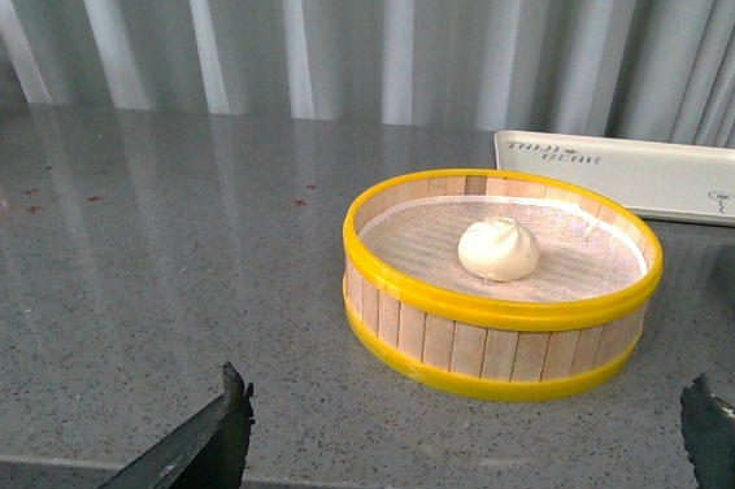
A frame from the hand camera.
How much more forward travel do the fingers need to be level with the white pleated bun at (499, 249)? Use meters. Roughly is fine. In the gripper's forward direction, the gap from the tips to the white pleated bun at (499, 249) measures 0.24 m.
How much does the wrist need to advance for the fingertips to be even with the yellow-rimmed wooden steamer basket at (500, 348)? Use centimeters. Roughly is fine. The forward offset of the yellow-rimmed wooden steamer basket at (500, 348) from the gripper's fingertips along the tool axis is 15 cm.
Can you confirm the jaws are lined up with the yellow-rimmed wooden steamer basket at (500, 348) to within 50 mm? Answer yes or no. no
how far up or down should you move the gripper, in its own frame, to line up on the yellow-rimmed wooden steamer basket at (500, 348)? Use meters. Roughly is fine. The gripper's vertical error to the yellow-rimmed wooden steamer basket at (500, 348), expressed in its own frame, is 0.09 m down.
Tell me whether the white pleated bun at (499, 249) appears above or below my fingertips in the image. In the image, the white pleated bun at (499, 249) is above the fingertips.
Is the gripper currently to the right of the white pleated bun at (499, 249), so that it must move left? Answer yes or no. no
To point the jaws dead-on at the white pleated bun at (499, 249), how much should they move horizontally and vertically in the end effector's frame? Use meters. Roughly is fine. The sideways and vertical offset from the gripper's axis to the white pleated bun at (499, 249) is 0.05 m right and 0.08 m down.
